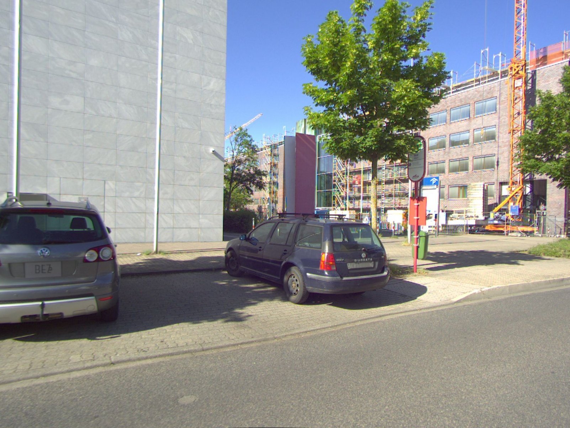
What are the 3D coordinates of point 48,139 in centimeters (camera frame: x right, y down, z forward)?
(-853, -259, 1232)

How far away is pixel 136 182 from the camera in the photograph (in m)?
14.0

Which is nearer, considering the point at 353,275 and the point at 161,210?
the point at 353,275

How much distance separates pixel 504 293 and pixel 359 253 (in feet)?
12.1

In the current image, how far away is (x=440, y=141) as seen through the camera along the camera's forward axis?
1848 inches

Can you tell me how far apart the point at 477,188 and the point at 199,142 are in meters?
31.6

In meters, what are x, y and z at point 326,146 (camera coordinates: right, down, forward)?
(1.07, -1.70, 9.23)

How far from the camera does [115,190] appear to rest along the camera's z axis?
13.6 metres

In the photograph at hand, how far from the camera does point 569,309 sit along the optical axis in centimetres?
631

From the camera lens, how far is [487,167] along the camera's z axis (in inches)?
1634

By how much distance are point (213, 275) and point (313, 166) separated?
19.5 meters

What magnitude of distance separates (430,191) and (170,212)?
19.9 metres

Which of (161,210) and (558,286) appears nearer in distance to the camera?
(558,286)

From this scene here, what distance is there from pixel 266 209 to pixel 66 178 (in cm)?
5882

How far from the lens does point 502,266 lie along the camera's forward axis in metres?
10.4

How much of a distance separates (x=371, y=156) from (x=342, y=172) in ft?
176

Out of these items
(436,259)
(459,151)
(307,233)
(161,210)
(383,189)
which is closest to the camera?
(307,233)

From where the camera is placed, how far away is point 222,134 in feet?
52.7

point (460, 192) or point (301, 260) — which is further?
point (460, 192)

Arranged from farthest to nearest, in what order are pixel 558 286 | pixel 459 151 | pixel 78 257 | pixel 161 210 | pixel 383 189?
pixel 383 189, pixel 459 151, pixel 161 210, pixel 558 286, pixel 78 257

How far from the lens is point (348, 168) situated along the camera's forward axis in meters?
60.5

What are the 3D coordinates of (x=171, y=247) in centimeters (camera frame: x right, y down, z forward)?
(-379, 107, 1149)

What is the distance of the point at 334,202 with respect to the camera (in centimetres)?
6145
